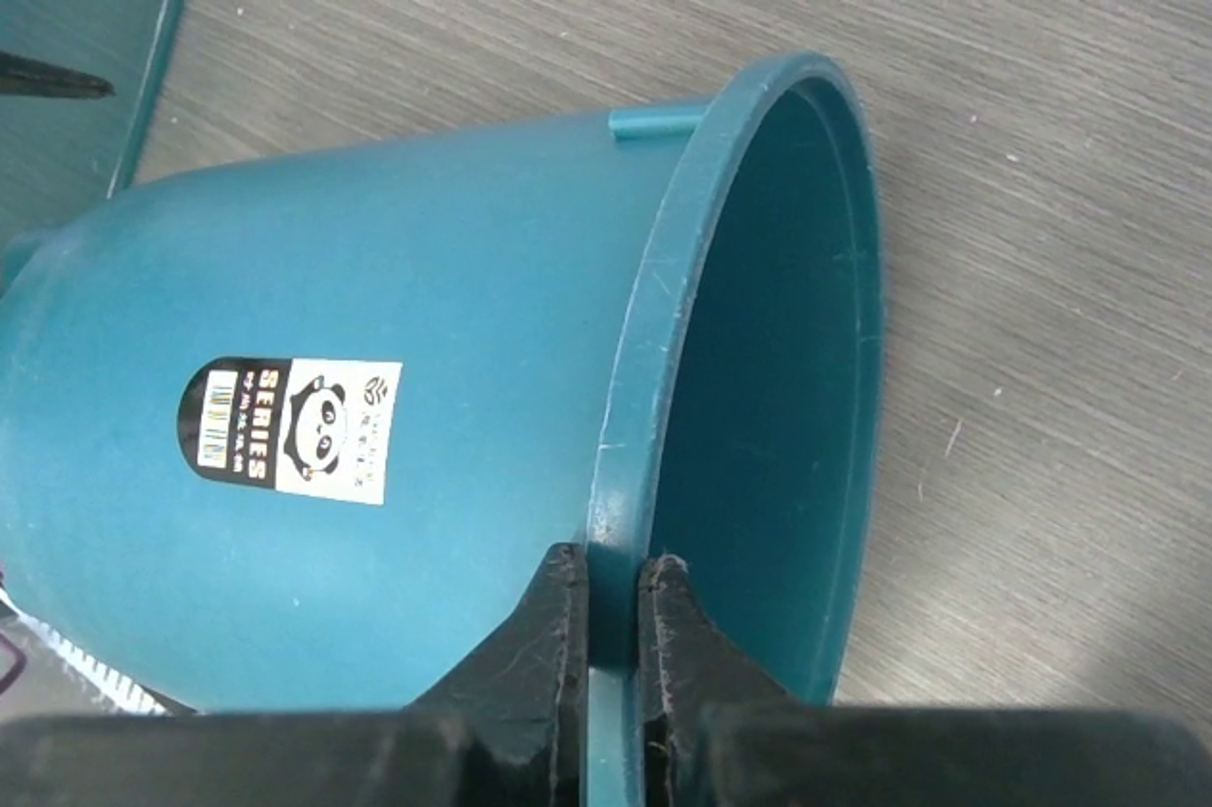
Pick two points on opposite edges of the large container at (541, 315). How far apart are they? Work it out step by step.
True span ≈ 26.9 cm
Opposite edges: (44, 617), (873, 453)
Span in pixels = √((873 - 44)² + (617 - 453)²) = 845 px
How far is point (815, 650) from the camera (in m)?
0.287
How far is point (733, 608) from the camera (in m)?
0.290
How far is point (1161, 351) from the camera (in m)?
0.311
